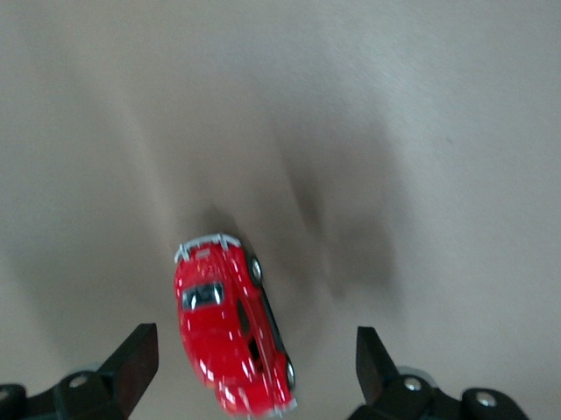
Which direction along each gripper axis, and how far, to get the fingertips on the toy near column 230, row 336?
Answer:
1.5 cm left; 0.5 cm down; 0.8 cm forward
